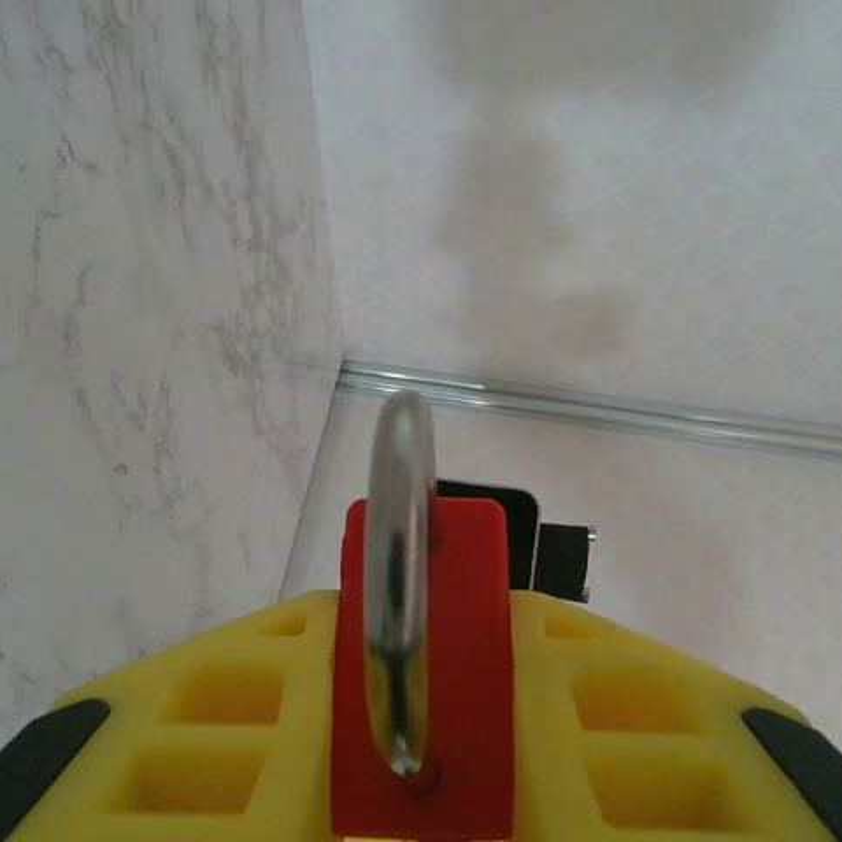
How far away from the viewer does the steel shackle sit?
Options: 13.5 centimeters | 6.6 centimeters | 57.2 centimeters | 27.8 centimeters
6.6 centimeters
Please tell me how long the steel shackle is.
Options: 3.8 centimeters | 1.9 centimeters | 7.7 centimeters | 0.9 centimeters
3.8 centimeters
